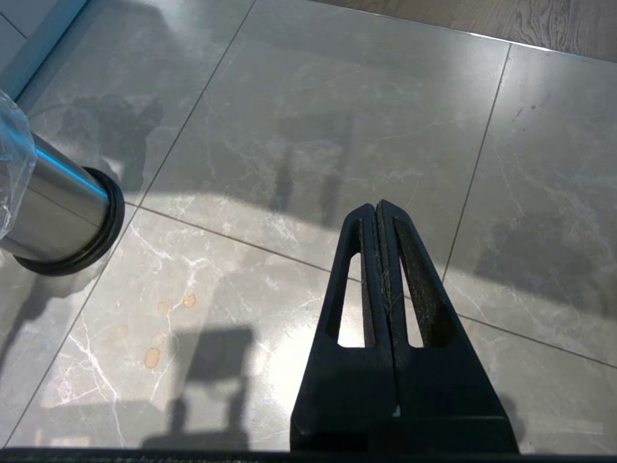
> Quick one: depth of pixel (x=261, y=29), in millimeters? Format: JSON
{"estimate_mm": 957}
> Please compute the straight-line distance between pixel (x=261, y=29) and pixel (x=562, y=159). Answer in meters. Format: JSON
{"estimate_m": 0.706}
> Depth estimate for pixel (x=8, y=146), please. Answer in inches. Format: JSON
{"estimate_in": 24.1}
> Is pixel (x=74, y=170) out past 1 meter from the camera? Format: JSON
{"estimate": false}
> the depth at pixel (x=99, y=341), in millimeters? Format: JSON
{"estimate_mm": 766}
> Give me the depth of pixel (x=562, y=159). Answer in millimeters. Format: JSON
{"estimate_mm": 734}
